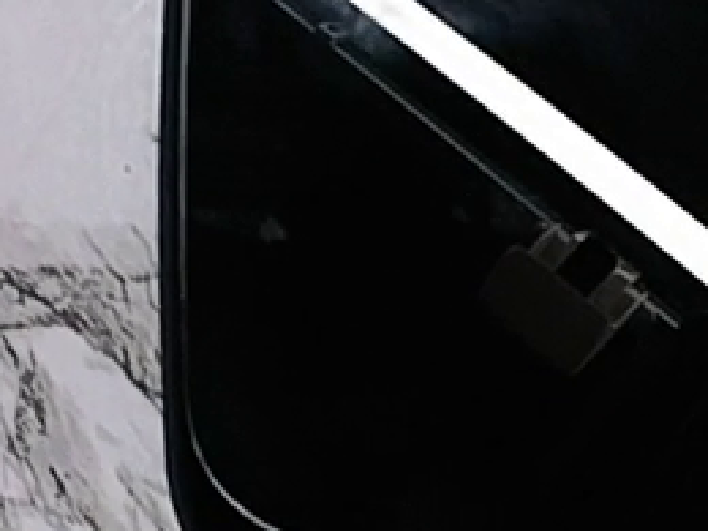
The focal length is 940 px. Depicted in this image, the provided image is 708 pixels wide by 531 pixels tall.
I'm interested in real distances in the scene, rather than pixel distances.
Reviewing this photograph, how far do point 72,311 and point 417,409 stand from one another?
55 millimetres

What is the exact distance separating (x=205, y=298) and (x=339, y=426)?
0.057ft

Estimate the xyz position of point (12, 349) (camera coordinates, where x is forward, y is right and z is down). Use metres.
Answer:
(0.124, -0.047, 0.012)

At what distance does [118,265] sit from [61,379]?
0.021 metres

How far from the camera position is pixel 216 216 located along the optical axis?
8.5 cm

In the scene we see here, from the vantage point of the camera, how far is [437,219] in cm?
7.5

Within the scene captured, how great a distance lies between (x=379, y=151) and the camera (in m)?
0.076

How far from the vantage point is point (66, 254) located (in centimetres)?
11.5

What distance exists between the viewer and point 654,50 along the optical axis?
0.064 meters

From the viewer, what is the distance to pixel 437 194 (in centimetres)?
7.5

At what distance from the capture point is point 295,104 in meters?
0.079

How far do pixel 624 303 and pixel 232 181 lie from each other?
3.6cm

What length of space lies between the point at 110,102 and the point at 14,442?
53 millimetres

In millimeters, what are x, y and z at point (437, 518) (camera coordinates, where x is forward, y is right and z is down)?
(82, 7, 23)

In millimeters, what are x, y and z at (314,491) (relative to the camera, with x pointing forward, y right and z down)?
(87, -4, 21)

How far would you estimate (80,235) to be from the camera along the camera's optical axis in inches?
4.44

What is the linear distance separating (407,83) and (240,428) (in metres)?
0.037

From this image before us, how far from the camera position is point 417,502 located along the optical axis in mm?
82
